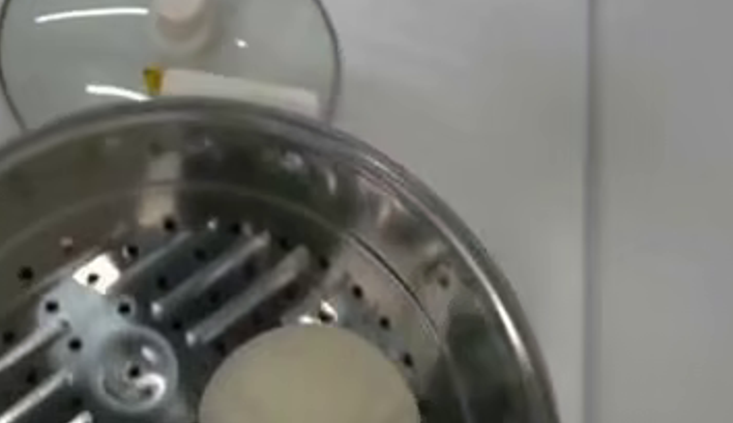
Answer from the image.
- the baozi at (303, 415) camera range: 22.0 cm
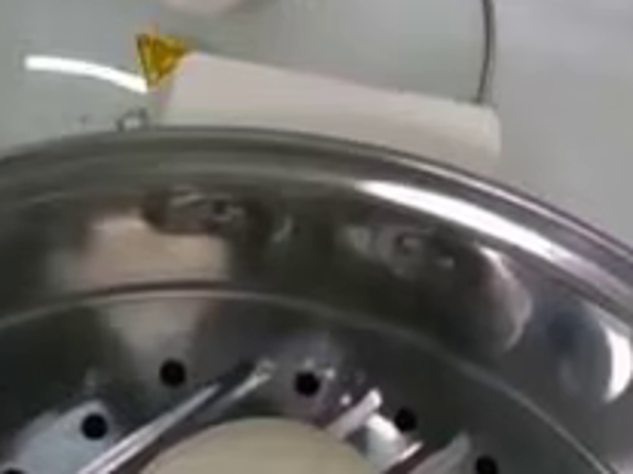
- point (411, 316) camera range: 25.2 cm
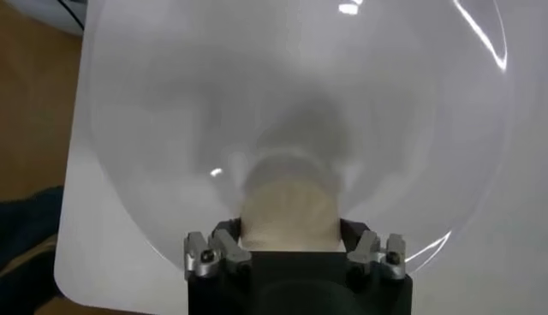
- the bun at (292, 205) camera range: 22.4 cm
